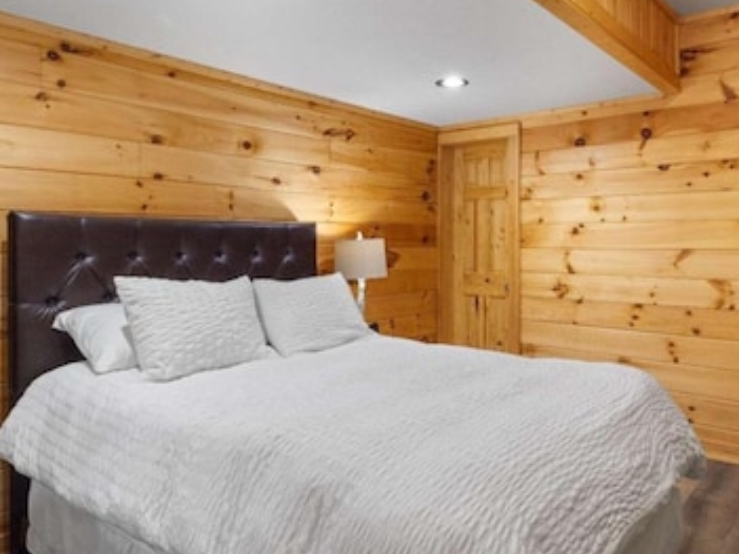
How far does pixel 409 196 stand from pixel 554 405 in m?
2.71

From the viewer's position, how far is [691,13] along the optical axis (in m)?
3.00

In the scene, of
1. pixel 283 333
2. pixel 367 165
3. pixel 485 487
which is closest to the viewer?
pixel 485 487

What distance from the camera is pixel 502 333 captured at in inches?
165

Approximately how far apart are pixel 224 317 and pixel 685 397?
2.60 m

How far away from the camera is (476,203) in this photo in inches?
172

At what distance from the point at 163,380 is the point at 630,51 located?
2.39 metres

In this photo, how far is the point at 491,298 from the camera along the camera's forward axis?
4.27 meters

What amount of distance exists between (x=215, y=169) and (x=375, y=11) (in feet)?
4.33

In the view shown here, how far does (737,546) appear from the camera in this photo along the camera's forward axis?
2.26 meters

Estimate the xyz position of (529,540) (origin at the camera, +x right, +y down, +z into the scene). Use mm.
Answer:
(324, 520, 1140)

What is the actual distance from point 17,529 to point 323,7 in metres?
2.32

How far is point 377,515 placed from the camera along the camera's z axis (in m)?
1.20

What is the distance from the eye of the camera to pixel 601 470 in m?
1.45

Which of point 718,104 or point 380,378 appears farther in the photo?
point 718,104

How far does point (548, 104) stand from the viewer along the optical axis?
11.8 ft

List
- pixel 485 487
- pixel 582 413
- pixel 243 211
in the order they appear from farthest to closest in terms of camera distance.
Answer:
1. pixel 243 211
2. pixel 582 413
3. pixel 485 487

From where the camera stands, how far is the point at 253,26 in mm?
2437

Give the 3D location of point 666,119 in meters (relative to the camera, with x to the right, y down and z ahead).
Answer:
(1.77, -0.94, 3.19)

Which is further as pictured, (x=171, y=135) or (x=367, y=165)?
(x=367, y=165)

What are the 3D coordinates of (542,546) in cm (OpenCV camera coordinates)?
(36, 54, 116)

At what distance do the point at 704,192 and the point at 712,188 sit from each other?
5 cm
